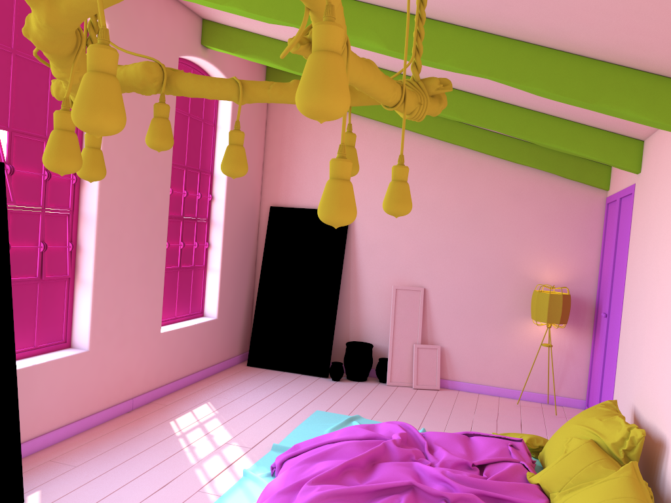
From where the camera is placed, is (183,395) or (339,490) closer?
(339,490)

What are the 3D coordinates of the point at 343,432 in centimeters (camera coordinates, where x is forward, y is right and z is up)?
(453, 6, -136)

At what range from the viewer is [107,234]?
520 cm

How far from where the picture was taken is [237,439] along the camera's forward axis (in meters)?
5.19

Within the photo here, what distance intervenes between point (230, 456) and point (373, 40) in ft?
11.2

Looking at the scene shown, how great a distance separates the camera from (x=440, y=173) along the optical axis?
7505 millimetres

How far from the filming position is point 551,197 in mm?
7121

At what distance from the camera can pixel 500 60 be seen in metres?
3.73

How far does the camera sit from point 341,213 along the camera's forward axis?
1.44 meters

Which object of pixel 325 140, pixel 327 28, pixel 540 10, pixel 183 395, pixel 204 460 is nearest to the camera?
pixel 327 28

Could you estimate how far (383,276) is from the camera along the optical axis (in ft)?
25.4

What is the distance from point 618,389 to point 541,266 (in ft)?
7.23

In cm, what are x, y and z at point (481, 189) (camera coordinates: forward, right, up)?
(736, 185, 87)

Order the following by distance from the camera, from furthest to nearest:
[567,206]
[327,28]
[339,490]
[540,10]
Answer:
[567,206]
[339,490]
[540,10]
[327,28]

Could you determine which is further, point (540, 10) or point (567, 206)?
point (567, 206)

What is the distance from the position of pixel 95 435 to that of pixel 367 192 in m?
4.45

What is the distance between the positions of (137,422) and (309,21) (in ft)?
12.6

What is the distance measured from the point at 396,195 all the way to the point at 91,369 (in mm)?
4164

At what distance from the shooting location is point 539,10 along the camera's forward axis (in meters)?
3.13

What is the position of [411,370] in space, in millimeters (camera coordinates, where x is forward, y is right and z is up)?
(7479, 982, -1444)

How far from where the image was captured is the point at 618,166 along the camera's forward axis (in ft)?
17.1

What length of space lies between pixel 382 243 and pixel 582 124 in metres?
3.12

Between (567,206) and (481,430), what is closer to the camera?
(481,430)
